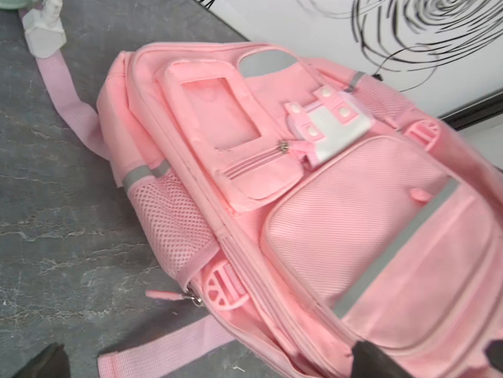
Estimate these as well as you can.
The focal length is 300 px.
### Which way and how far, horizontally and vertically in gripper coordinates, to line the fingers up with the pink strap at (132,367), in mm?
The in-plane displacement from the gripper axis to the pink strap at (132,367) amounts to 61 mm to the left and 142 mm down.

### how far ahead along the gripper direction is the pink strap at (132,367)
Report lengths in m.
0.090 m in the pointing direction.

